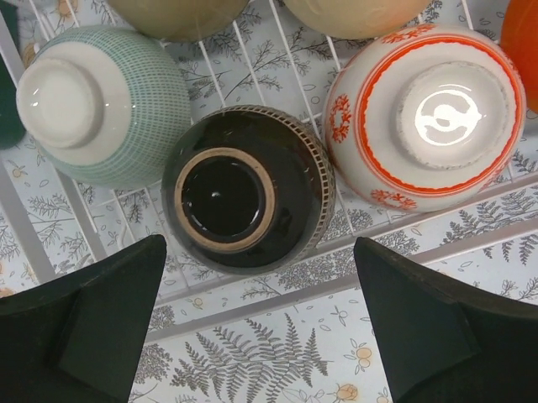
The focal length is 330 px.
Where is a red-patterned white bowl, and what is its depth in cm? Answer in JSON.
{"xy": [424, 109], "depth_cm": 14.9}
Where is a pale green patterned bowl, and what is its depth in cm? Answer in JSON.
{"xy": [103, 104], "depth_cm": 18.3}
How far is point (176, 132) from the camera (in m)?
0.216
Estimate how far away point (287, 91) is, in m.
0.258
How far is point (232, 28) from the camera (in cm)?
25.5
